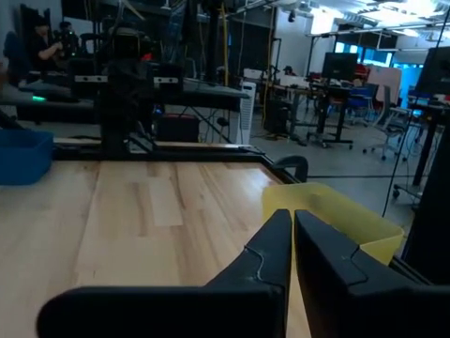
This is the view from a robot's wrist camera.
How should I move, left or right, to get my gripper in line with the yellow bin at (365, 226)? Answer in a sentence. For alignment with the yellow bin, the direction of travel is right.
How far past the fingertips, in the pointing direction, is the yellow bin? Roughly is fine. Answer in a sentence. Projected onto the approach axis, the distance from the fingertips to the yellow bin comes to 30 centimeters.
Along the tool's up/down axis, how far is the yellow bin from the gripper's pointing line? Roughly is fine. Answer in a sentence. Relative to where the jaws point in the wrist view, the yellow bin is 18 centimeters down.
